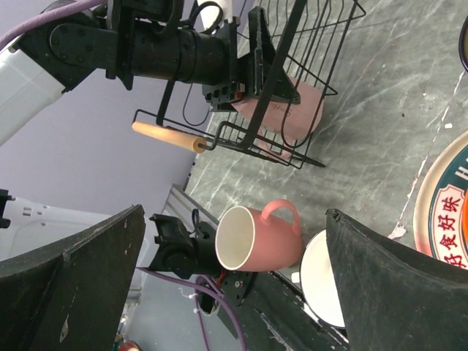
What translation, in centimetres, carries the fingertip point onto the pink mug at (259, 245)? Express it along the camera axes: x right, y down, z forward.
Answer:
(2.3, 6.7, 23.5)
